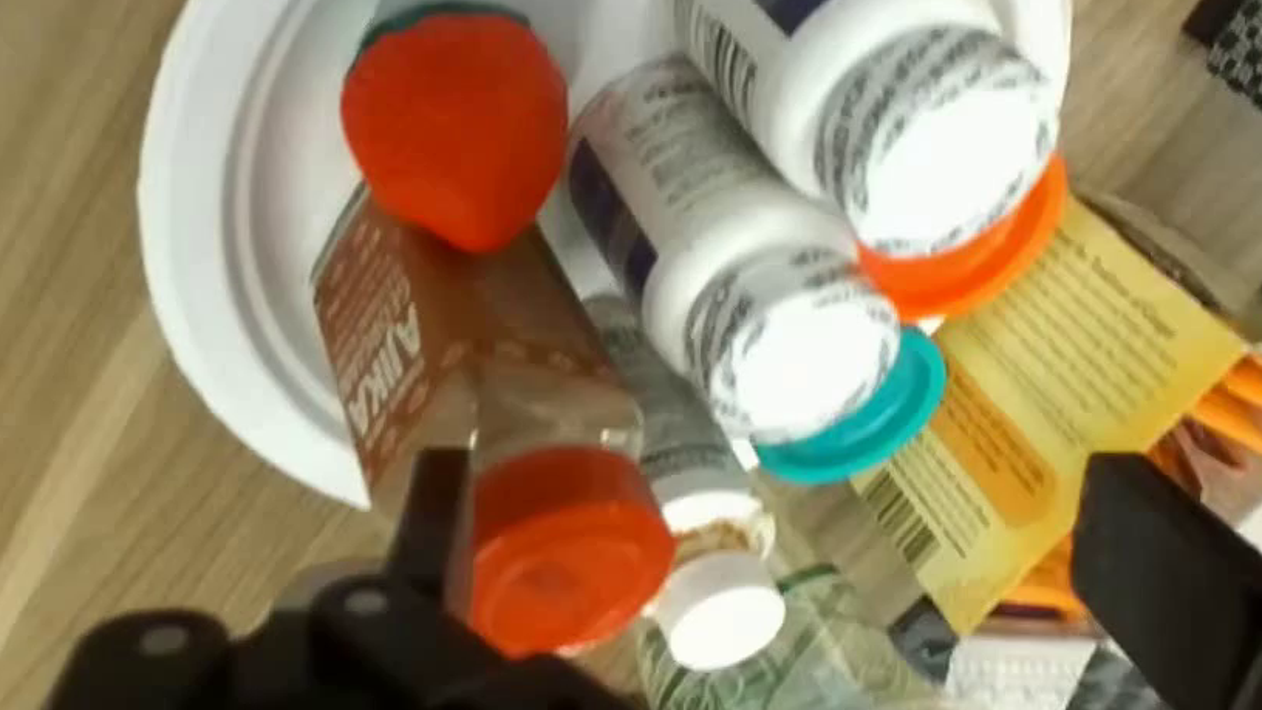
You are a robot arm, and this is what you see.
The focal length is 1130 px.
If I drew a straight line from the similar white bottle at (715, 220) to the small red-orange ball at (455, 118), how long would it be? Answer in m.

Approximately 0.052 m.

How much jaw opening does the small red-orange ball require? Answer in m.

Approximately 0.044 m.

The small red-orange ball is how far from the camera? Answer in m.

Approximately 0.209 m.

